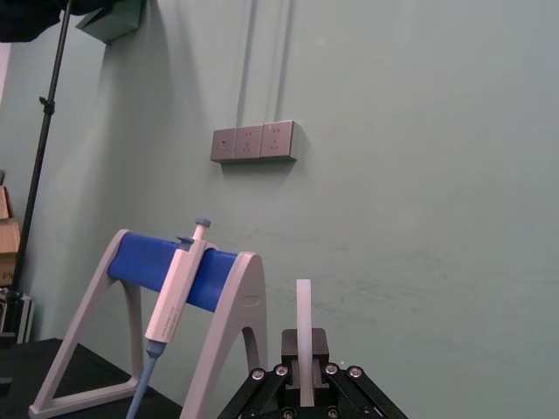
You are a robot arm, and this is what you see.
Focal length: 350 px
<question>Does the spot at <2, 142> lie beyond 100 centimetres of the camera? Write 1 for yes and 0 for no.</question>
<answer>1</answer>
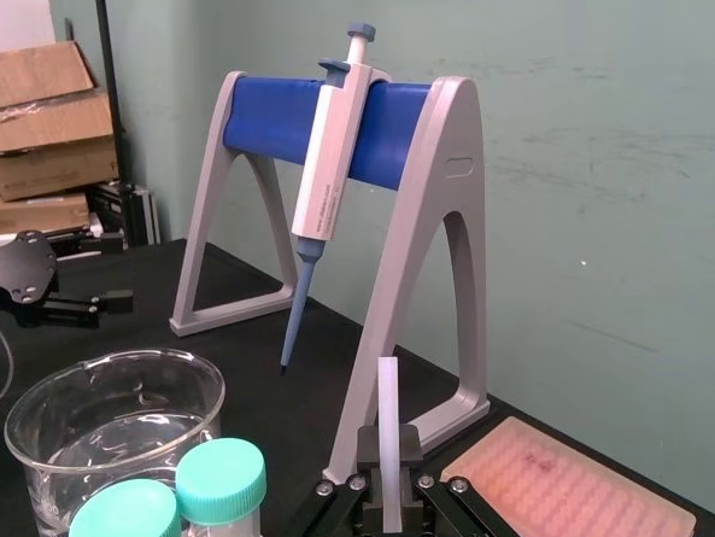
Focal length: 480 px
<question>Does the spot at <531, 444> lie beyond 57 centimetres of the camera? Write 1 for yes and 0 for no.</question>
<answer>0</answer>
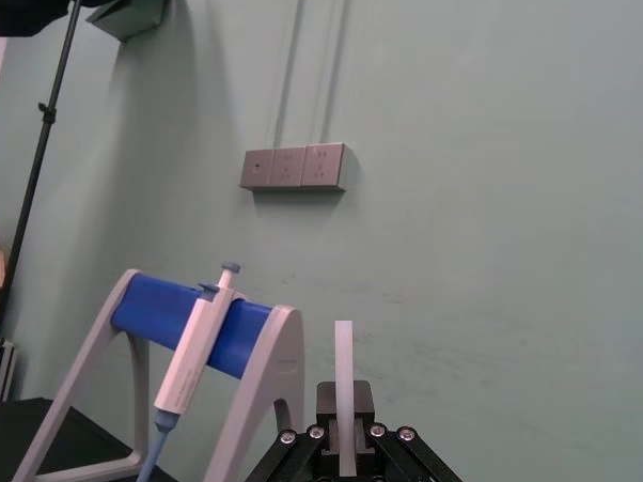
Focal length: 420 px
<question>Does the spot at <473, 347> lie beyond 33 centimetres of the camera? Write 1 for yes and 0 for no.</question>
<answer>1</answer>
